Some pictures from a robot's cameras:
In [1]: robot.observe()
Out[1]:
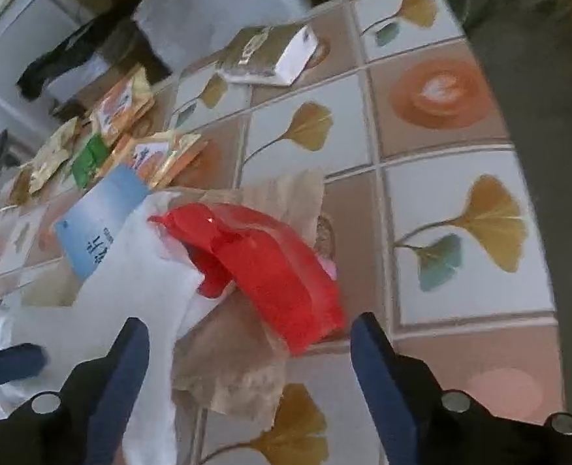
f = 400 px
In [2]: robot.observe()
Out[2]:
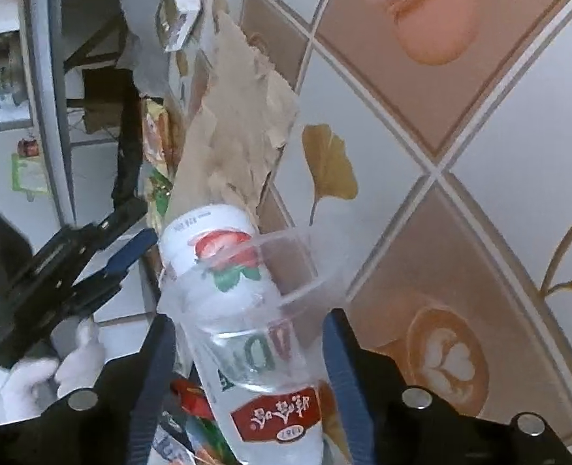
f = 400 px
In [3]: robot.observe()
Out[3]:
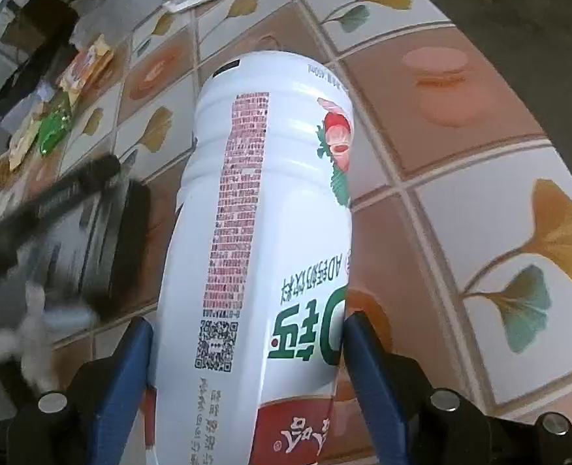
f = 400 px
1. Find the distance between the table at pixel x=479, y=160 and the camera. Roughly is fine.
It's about 15 cm away.
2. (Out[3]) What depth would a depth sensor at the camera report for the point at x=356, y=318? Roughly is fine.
It's 11 cm away.
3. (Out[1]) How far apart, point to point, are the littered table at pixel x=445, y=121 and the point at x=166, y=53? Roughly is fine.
Roughly 128 cm in a straight line.
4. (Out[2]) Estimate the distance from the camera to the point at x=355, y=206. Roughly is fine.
Close to 17 cm.
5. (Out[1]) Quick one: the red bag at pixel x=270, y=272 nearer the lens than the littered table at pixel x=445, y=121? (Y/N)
Y
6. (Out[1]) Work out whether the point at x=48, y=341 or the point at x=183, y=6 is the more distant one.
The point at x=183, y=6, by depth.
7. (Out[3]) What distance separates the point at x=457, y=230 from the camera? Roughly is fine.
That's 14 cm.
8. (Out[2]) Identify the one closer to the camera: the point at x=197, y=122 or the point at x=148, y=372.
the point at x=148, y=372
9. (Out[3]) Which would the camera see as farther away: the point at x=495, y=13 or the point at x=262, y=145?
The point at x=495, y=13 is the farther one.
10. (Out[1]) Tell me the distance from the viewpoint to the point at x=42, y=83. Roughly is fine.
120 cm.
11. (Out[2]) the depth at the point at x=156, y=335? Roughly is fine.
I'd say 11 cm.
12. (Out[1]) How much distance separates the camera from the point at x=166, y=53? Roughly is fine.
Estimated at 125 cm.
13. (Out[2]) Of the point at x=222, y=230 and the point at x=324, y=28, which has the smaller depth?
Pretty sure it's the point at x=324, y=28.
